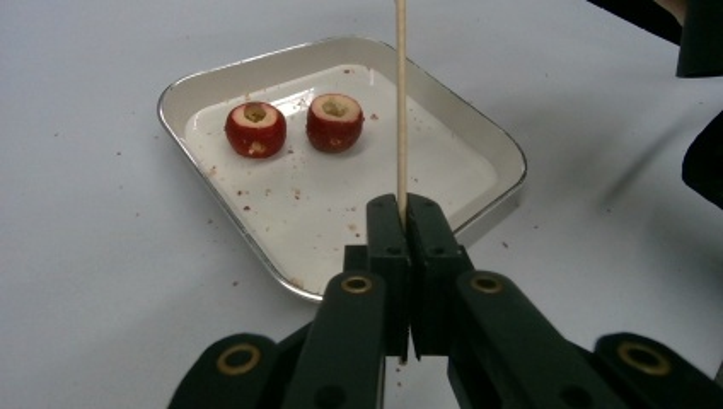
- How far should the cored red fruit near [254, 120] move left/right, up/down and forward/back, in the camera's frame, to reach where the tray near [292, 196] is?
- right by 0.8 inches / down by 1.5 inches / back by 0.4 inches
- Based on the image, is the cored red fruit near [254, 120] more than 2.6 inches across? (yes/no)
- no
